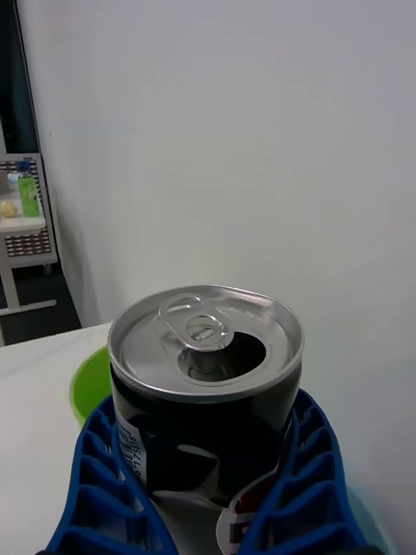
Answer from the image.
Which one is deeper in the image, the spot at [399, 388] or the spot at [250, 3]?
spot at [250, 3]
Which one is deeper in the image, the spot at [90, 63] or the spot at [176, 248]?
spot at [90, 63]
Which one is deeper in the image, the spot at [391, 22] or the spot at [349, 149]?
spot at [349, 149]
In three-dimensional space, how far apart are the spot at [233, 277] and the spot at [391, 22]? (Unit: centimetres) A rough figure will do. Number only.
24
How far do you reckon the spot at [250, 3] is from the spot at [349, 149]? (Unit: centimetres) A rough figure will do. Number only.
16
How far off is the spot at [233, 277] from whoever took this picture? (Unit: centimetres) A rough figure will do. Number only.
37
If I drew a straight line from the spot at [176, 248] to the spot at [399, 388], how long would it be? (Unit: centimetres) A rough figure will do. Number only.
36
